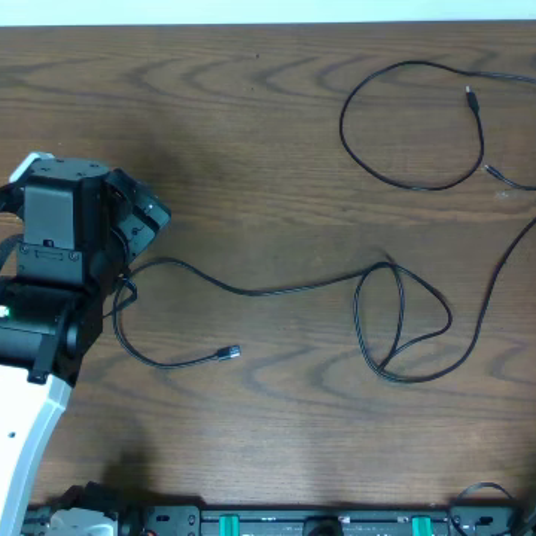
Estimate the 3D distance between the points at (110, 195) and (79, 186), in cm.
11.6
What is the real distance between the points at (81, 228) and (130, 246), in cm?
12.1
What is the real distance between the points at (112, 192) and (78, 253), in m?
0.13
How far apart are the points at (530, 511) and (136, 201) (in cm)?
52.0
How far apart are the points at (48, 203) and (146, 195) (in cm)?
15.5
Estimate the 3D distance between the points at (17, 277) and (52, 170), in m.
0.09
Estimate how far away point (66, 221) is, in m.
0.49
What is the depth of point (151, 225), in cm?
62.7
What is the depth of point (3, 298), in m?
0.47
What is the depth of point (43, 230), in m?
0.49
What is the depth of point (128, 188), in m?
0.64
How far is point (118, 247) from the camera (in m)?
0.60
